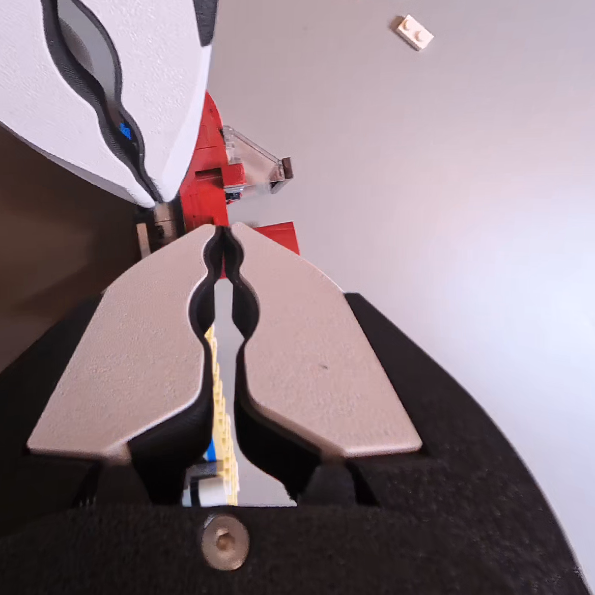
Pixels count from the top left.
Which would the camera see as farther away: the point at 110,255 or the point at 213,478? The point at 110,255
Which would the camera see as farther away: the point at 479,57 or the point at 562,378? The point at 562,378
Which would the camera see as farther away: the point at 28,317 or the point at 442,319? The point at 442,319
